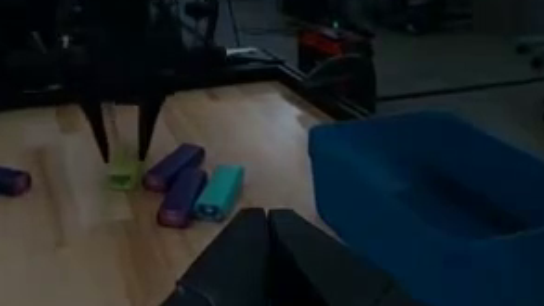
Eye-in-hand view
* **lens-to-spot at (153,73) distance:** 47.4 cm
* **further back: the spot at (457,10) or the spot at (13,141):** the spot at (457,10)
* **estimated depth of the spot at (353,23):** 496.1 cm
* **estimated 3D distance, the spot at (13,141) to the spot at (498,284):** 48.0 cm
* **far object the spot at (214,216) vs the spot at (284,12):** the spot at (284,12)
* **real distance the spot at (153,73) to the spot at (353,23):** 465.5 cm
